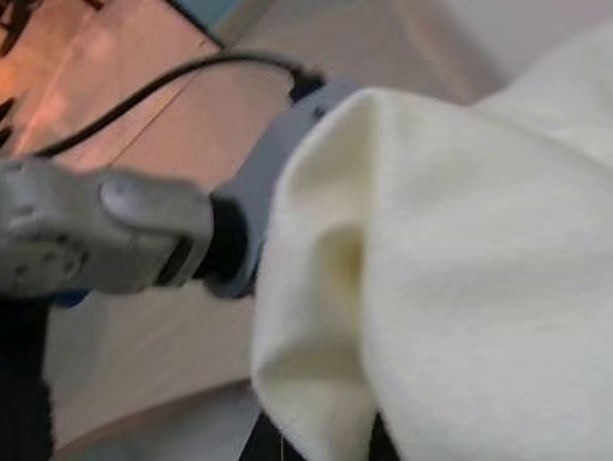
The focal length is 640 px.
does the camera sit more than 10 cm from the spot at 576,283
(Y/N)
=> N
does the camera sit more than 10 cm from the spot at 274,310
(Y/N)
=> N
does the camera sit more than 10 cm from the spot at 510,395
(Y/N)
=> N
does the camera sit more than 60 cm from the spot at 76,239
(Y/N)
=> N
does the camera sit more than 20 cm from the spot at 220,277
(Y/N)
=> Y
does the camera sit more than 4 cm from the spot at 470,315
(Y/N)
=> Y
